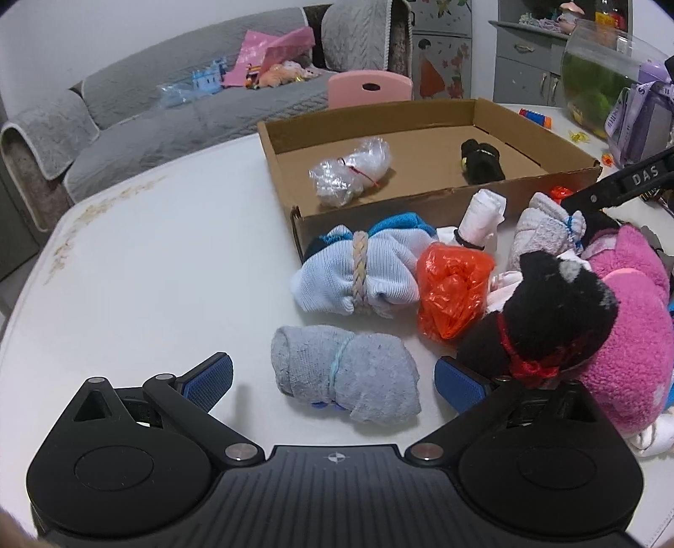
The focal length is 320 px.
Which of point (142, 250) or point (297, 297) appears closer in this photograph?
point (297, 297)

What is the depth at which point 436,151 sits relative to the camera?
33.2cm

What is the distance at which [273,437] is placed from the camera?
0.466 feet

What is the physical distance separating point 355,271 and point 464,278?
54 millimetres

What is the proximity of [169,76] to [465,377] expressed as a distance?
1620 mm

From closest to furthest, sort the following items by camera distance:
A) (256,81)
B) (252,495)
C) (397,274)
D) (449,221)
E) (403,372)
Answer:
(252,495) → (403,372) → (397,274) → (449,221) → (256,81)

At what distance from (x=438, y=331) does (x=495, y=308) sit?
3.0 centimetres

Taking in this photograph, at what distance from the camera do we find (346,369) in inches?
4.99

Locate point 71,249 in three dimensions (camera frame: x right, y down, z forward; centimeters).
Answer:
(-32.9, -4.7, 28.7)

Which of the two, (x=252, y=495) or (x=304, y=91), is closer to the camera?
(x=252, y=495)

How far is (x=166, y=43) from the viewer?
3.203ft

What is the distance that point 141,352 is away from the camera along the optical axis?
182 millimetres

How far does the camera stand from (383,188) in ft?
0.897

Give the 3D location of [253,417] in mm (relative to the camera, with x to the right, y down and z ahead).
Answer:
(-43, 68, 150)

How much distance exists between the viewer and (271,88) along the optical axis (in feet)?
3.228

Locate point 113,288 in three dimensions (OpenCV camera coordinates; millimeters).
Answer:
(-198, 1, 230)

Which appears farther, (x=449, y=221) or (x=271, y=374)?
(x=449, y=221)

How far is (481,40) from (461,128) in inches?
49.77

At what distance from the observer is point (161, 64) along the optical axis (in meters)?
1.023

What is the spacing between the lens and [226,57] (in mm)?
1109

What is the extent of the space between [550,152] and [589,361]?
307 millimetres

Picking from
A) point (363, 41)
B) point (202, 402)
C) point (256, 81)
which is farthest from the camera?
point (256, 81)

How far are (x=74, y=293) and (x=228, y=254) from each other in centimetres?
17.4
